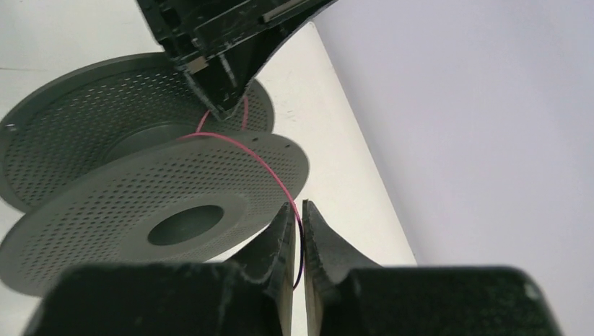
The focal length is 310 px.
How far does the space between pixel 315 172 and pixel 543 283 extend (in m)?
0.451

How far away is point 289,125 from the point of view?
1.928 ft

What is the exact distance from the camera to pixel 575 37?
1.566ft

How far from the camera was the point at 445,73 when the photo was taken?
2.014 feet

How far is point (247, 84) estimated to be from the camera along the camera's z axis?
203mm

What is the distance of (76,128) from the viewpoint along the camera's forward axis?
18.9cm

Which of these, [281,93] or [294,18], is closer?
[294,18]

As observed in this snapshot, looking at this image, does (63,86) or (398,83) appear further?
(398,83)

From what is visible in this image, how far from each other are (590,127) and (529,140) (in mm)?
78

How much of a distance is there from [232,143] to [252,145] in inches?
0.54

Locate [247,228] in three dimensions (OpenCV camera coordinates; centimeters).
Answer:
(-4.4, 5.4, 27.5)

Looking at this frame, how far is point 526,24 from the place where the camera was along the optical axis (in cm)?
51.7

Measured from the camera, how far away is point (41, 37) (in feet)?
1.182

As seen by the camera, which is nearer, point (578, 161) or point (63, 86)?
point (63, 86)

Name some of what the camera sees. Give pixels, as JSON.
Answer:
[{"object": "hair-thin red wire", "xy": [272, 174]}]

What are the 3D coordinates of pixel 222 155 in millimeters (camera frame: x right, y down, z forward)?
(-42, -7, 178)

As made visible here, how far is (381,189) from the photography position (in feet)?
2.360

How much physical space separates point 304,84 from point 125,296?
2.193 ft
